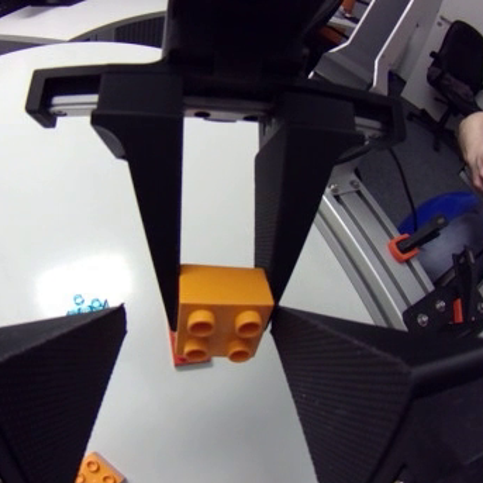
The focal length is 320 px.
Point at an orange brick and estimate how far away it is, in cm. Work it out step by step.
Position in the image: (226, 293)
Opposite edges: (178, 312), (268, 317)
Apparent size = √((268 − 178)² + (317 − 312)²) = 90 px
Physical size ≈ 3.0 cm
Depth = focal length × physical size / apparent size = 320 × 3.0 / 90 = 10.7 cm
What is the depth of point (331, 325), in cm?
7.8
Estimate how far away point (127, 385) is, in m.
0.238
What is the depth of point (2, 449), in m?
0.041
